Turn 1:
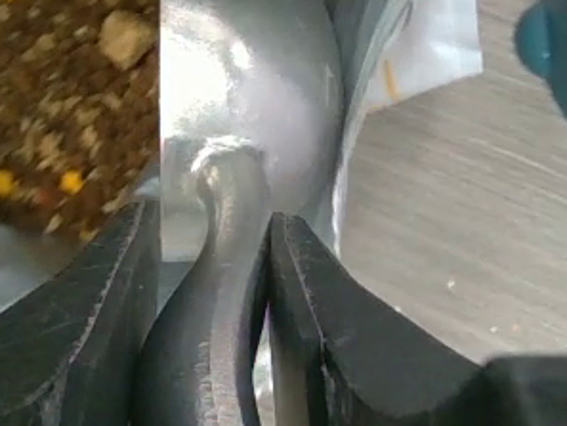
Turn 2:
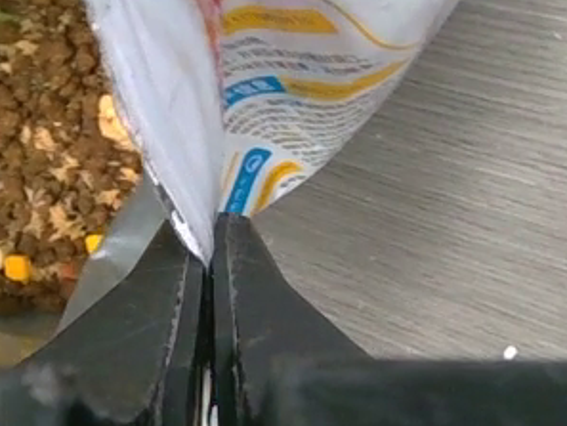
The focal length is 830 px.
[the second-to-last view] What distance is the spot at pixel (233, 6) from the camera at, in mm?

165 millimeters

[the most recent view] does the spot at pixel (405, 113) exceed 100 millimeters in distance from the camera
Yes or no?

yes

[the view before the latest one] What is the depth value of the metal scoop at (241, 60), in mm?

163 millimeters

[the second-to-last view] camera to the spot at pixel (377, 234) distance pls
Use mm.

392 millimeters

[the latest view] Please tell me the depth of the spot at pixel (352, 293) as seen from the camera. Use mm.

333 millimeters

